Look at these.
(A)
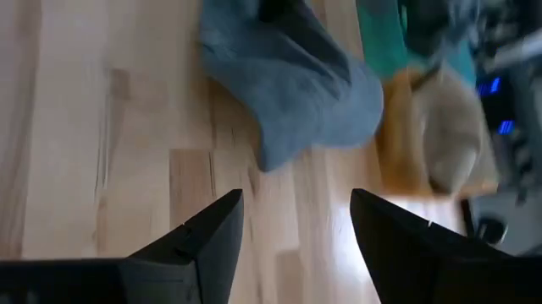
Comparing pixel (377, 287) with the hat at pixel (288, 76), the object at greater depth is the hat at pixel (288, 76).
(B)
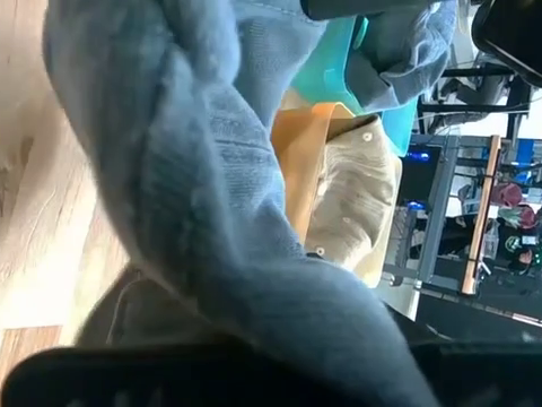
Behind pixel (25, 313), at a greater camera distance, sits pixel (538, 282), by 2827 millimetres.
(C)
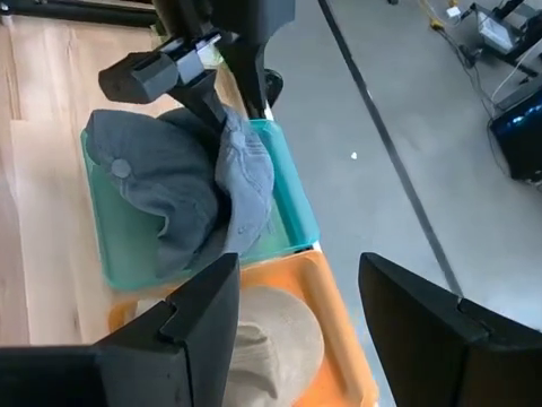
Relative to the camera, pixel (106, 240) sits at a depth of 422 millimetres.
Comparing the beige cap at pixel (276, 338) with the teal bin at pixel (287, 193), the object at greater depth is the teal bin.
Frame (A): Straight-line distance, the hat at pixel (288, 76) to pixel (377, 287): 186 millimetres.
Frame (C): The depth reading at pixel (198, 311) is 69 millimetres.
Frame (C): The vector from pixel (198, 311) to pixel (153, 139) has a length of 309 millimetres.
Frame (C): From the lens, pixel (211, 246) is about 363 millimetres away.
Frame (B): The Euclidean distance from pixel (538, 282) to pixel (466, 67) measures 2084 millimetres.
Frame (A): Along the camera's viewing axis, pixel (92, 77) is 211 millimetres out.
